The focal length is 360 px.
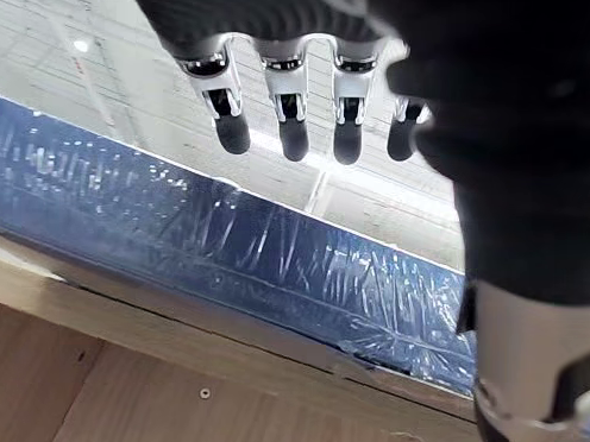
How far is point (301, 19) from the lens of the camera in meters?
0.075

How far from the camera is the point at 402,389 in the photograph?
5.01 inches

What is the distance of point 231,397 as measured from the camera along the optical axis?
0.376m

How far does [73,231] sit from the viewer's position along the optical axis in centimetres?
10.9

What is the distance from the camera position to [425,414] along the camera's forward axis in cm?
15.5

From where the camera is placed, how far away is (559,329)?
0.056m

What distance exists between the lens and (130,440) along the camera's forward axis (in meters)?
0.359

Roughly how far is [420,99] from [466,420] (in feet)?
0.477

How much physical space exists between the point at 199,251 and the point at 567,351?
0.320 ft

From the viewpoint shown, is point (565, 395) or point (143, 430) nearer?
point (565, 395)

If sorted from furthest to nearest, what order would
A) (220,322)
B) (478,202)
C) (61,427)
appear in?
(61,427) → (220,322) → (478,202)

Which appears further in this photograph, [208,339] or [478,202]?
[208,339]

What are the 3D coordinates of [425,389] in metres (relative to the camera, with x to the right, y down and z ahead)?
(0.043, 0.056, 0.116)

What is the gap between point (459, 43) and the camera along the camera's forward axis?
0.048m

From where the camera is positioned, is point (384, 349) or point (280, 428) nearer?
point (384, 349)

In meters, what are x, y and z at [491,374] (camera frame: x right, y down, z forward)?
(0.041, 0.032, 0.071)

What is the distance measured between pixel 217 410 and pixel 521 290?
381 mm

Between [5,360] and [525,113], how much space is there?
35.9 cm

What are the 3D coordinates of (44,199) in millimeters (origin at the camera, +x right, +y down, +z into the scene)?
(-68, -6, 108)

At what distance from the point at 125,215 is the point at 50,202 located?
18 mm

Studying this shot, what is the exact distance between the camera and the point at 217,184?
0.402 feet

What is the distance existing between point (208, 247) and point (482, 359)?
0.083 m

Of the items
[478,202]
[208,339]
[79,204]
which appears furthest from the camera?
[208,339]
